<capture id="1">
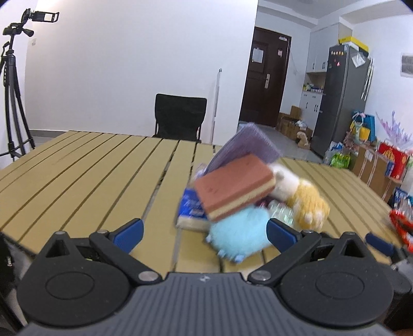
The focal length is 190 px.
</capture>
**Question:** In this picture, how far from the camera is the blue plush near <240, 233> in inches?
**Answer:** 9.2 in

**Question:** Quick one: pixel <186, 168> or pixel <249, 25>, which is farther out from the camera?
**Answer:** pixel <249, 25>

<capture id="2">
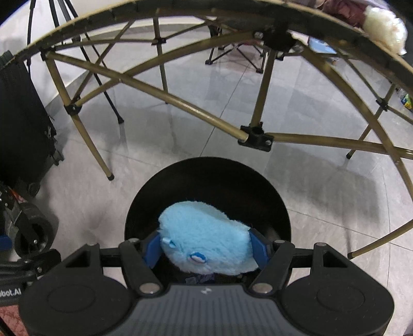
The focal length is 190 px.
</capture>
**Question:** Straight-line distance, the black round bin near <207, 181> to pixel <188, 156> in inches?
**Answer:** 13.0 in

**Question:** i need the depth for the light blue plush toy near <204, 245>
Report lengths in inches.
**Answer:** 4.6 in

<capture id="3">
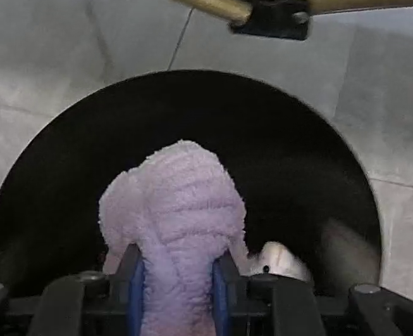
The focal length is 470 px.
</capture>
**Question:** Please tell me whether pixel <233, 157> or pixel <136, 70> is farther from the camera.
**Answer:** pixel <136, 70>

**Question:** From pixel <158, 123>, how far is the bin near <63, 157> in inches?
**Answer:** 2.8 in

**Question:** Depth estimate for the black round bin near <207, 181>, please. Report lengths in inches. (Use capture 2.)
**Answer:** 13.0 in

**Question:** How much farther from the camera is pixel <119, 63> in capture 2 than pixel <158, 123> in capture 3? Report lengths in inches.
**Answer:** 30.0 in

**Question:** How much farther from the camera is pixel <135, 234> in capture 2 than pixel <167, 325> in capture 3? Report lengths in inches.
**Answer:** 4.8 in

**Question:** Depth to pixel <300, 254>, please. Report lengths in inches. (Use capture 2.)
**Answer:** 3.3 in

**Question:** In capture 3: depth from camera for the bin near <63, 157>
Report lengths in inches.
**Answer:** 11.8 in

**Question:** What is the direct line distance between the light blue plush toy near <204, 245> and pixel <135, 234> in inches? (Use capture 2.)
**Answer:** 6.7 in

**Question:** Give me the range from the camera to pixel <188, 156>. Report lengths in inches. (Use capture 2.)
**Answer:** 25.1 in

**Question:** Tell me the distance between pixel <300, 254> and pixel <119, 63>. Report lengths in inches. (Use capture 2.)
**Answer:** 60.8 in

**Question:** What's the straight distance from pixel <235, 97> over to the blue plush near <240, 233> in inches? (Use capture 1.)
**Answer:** 65.9 in

